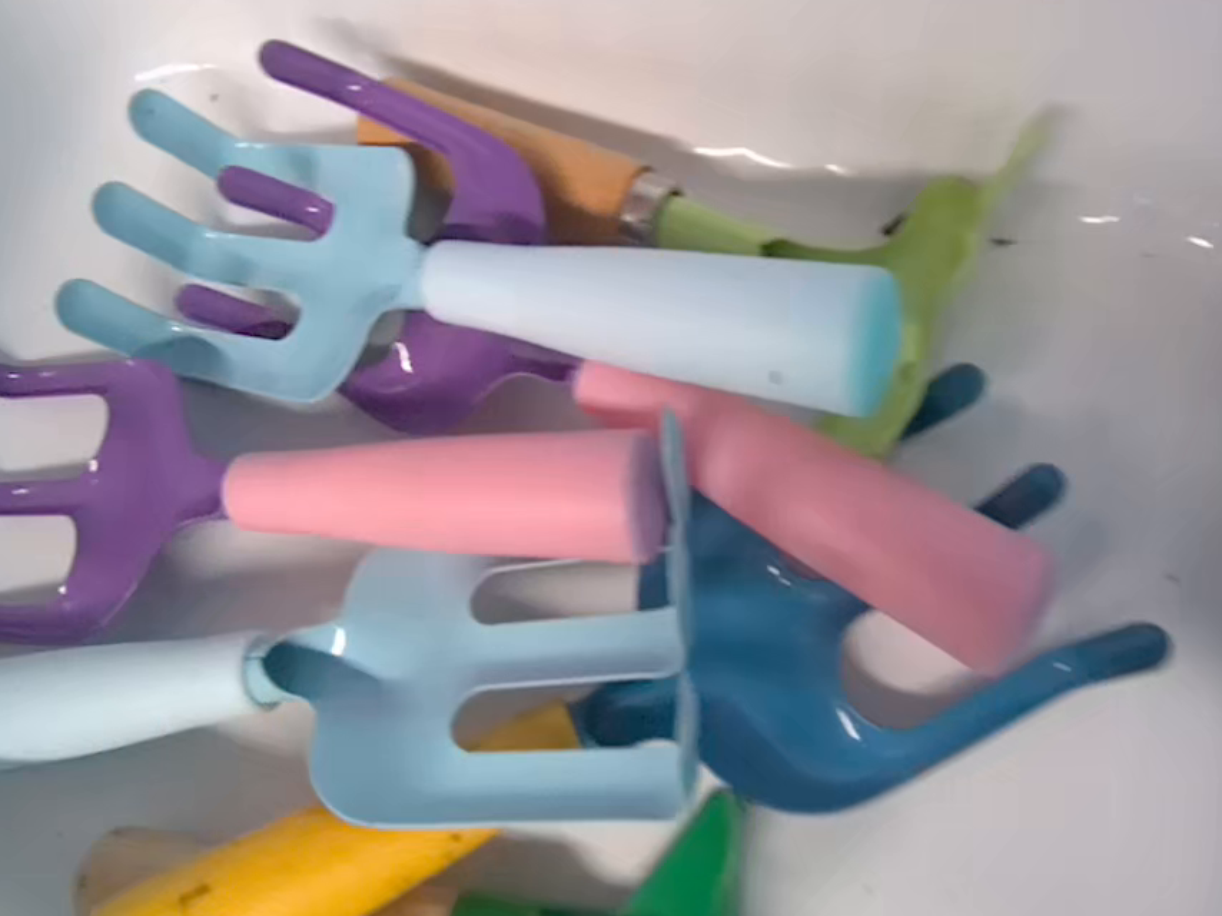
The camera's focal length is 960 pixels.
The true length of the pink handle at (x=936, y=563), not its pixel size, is 90 millimetres.
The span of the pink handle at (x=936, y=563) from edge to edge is 21 millimetres.
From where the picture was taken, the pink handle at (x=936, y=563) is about 176 millimetres away.
